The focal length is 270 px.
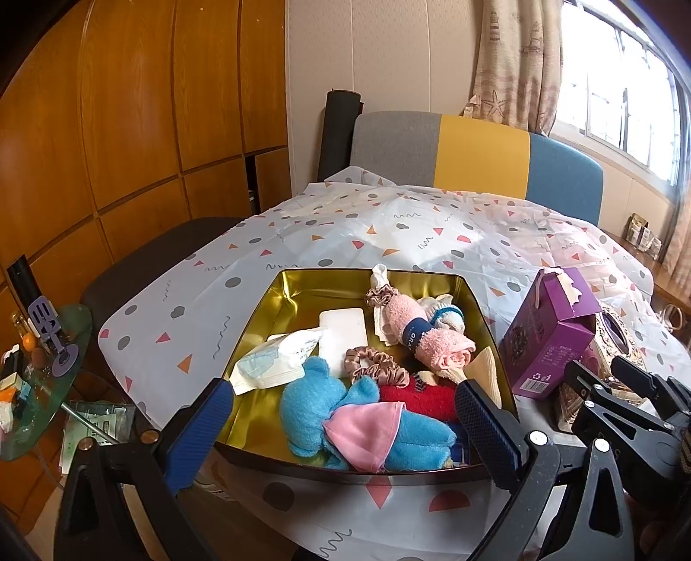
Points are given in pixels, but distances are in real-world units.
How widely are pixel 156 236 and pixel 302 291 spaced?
2.516 feet

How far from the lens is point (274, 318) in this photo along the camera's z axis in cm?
37.3

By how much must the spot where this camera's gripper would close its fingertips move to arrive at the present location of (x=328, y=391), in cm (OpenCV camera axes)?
(-1.2, 3.9, 7.9)

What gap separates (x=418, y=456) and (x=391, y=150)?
1099 millimetres

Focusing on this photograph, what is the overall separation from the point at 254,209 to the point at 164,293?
0.957 meters

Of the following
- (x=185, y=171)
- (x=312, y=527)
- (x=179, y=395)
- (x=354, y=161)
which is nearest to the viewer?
(x=312, y=527)

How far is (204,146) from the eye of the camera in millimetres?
858

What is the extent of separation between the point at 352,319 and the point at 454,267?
0.276m

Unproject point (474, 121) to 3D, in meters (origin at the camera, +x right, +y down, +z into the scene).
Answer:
(0.532, -0.731, 0.791)

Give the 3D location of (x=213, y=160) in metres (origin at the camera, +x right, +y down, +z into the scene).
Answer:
(-0.564, -0.615, 0.932)

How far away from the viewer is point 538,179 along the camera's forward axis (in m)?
0.741

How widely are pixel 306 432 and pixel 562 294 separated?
28.6 centimetres

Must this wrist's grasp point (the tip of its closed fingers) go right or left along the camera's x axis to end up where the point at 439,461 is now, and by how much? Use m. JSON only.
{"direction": "right", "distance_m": 0.075}

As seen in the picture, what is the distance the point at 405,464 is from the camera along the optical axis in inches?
6.80

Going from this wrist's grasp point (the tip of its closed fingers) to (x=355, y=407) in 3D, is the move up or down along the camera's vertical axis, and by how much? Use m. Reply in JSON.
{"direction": "down", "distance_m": 0.049}

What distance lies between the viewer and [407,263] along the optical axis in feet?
1.555

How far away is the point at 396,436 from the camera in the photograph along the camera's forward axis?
0.178 metres

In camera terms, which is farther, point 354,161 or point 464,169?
point 354,161

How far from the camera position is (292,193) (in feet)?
5.119

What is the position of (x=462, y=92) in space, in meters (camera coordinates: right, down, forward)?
(0.559, -0.982, 0.861)

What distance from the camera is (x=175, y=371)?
29.9 cm

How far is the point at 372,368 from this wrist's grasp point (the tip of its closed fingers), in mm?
122

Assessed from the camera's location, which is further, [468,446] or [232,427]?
[232,427]

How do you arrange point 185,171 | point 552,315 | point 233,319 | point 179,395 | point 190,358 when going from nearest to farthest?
1. point 552,315
2. point 179,395
3. point 190,358
4. point 233,319
5. point 185,171

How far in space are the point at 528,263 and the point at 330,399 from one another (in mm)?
619

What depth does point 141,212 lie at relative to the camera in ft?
2.303

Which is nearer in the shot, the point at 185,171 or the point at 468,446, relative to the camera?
the point at 468,446
